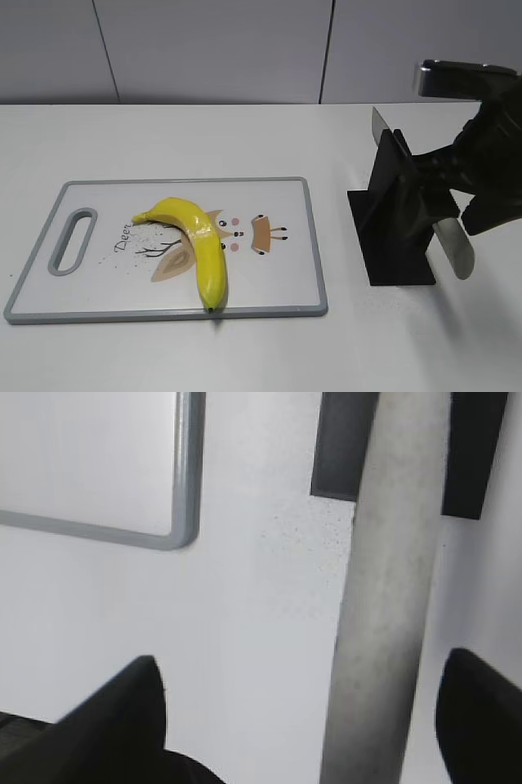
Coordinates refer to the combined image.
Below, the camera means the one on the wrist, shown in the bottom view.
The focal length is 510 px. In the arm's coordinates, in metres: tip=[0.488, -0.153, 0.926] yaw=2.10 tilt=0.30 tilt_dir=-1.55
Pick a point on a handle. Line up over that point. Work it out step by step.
Handle: at (385, 617)
Spot straight below the gripper: (371, 562)
Offset right in the image ~ 0.018 m
Offset up in the image ~ 0.022 m, ignoring height (the point only appears below the landing spot because of the viewpoint)
Image right, in the arm's axes = (cos(yaw), sin(yaw)) = (cos(2.10), sin(2.10)) = (-0.505, 0.863)
Image up, in the arm's axes = (-sin(yaw), cos(yaw)) = (-0.863, -0.505)
Move = offset right * image right + offset up * image up = 0.018 * (-0.505, 0.863) + 0.022 * (-0.863, -0.505) = (-0.028, 0.004) m
Target = tip + move = (0.488, -0.153) + (-0.028, 0.004) = (0.460, -0.149) m
Distance to move = sqrt((-0.028)**2 + 0.004**2) = 0.028 m
Lined up before moving (within 0.02 m)? 0.028 >= 0.02, so no
